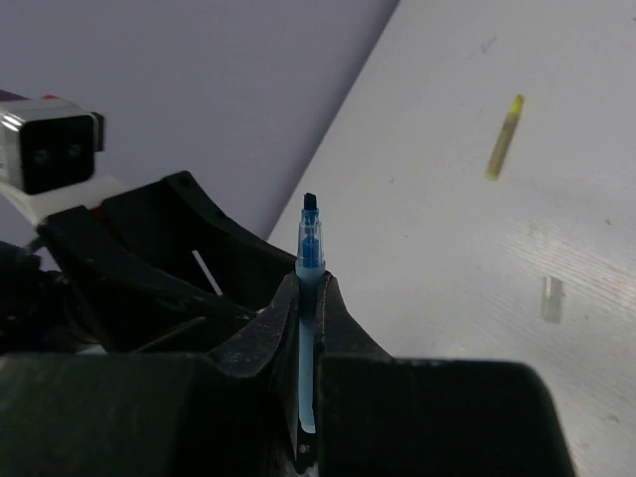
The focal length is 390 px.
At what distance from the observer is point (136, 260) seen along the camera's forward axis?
19.1 centimetres

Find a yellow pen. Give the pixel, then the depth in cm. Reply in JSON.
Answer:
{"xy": [504, 137], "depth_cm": 45.3}

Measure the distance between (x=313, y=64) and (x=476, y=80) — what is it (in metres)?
0.313

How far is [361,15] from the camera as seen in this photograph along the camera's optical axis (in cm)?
71.5

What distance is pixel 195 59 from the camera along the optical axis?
60.5 centimetres

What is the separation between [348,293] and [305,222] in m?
0.436

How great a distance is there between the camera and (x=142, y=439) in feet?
0.097

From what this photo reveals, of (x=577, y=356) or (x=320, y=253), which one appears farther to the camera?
(x=577, y=356)

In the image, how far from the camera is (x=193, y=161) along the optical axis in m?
0.665

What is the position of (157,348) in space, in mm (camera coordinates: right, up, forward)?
(-79, -52, 182)

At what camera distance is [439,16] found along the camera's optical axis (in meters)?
0.610

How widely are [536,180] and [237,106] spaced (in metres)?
0.481

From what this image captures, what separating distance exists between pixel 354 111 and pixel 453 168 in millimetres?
266

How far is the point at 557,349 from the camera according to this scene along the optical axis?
34.4 centimetres

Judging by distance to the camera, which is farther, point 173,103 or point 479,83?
point 173,103

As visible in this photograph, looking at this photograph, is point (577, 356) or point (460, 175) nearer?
point (577, 356)

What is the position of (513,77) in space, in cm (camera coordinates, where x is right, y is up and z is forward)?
(22.9, 19.4, 47.3)

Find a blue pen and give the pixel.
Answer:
(309, 329)

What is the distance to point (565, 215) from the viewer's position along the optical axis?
14.84 inches
